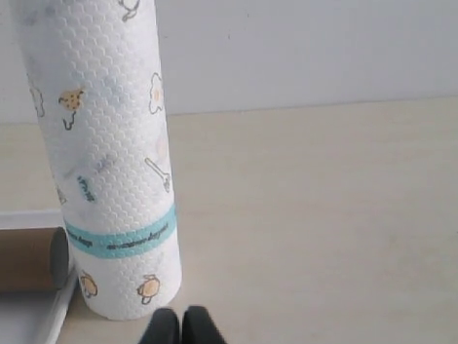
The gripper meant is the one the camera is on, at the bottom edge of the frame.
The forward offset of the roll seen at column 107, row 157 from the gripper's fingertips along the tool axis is 185mm.
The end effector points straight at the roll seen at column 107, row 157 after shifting 44mm left and 3mm up.
